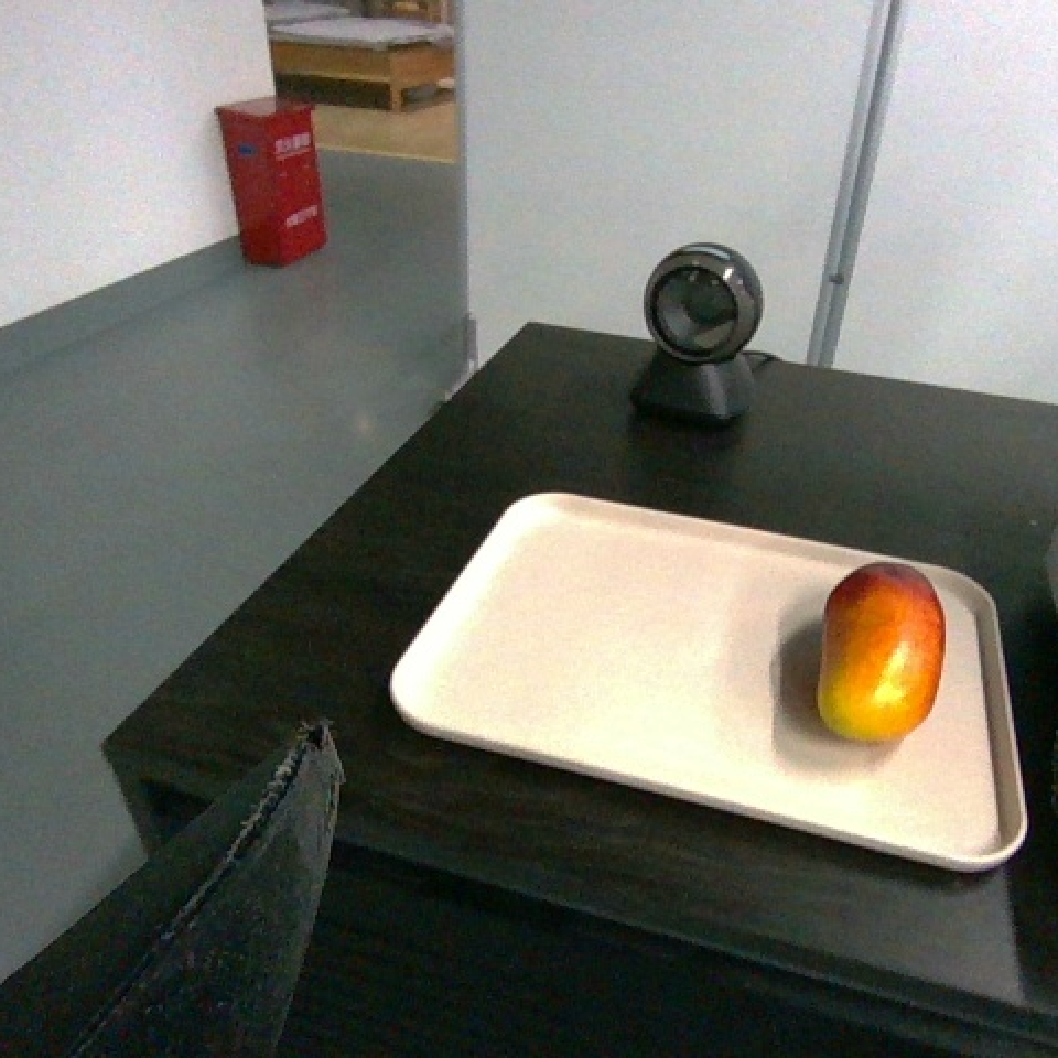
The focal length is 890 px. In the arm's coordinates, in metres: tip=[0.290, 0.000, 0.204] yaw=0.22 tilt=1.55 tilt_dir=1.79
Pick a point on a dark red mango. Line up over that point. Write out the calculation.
Dark red mango: at (880, 649)
Where the gripper would land: below the image
Error right in the image ≈ 0.134 m
Error up in the image ≈ 0.255 m
Image right, in the arm's axes = (cos(yaw), sin(yaw)) = (cos(0.22), sin(0.22)) = (0.976, 0.218)
Image up, in the arm's axes = (-sin(yaw), cos(yaw)) = (-0.218, 0.976)
Move = error right × image right + error up × image up = 0.134 × (0.976, 0.218) + 0.255 × (-0.218, 0.976) = (0.075, 0.278) m
Goal = tip + move = (0.290, 0.000) + (0.075, 0.278) = (0.365, 0.278) m
Distance to move = √(0.075² + 0.278²) = 0.288 m
Lined up already (within 0.02 m)? 0.288 ≥ 0.02, so no
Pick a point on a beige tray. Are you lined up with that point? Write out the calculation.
Beige tray: at (616, 640)
Where the gripper would land: below the image
Error right in the image ≈ 0.013 m
Error up in the image ≈ 0.316 m
Image right, in the arm's axes = (cos(yaw), sin(yaw)) = (cos(0.22), sin(0.22)) = (0.976, 0.218)
Image up, in the arm's axes = (-sin(yaw), cos(yaw)) = (-0.218, 0.976)
Move = error right × image right + error up × image up = 0.013 × (0.976, 0.218) + 0.316 × (-0.218, 0.976) = (-0.056, 0.311) m
Goal = tip + move = (0.290, 0.000) + (-0.056, 0.311) = (0.234, 0.311) m
Distance to move = √((-0.056)² + 0.311²) = 0.316 m
Lined up (within 0.02 m)? 0.316 ≥ 0.02, so no
